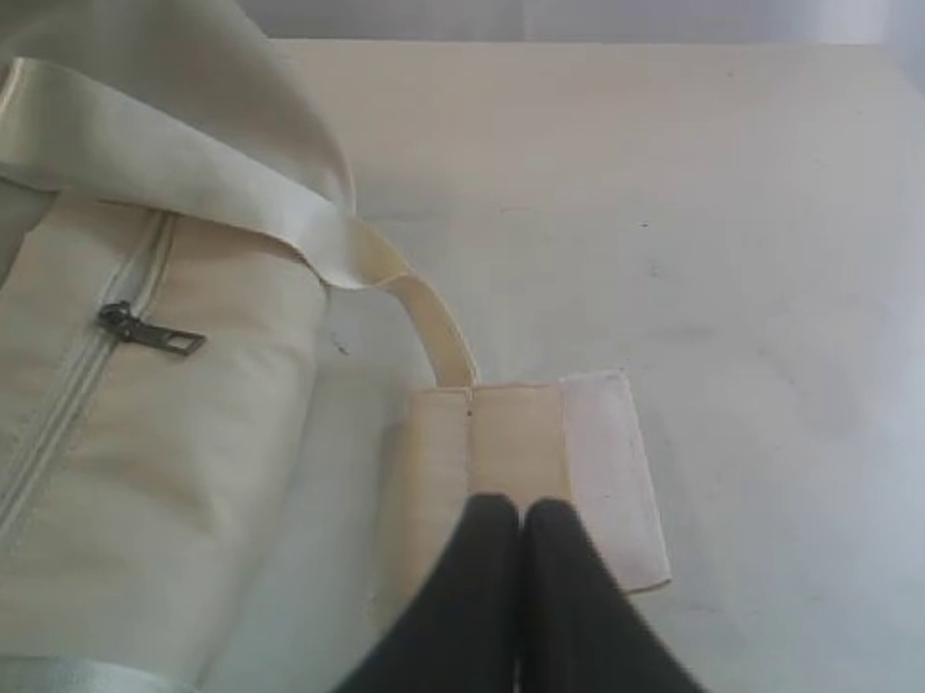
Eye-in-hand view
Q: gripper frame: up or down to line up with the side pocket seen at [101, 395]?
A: Move down.
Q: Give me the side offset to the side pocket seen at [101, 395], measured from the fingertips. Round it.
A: Maybe 12 centimeters to the left.
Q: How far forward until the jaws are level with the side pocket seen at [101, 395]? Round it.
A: Approx. 16 centimeters.
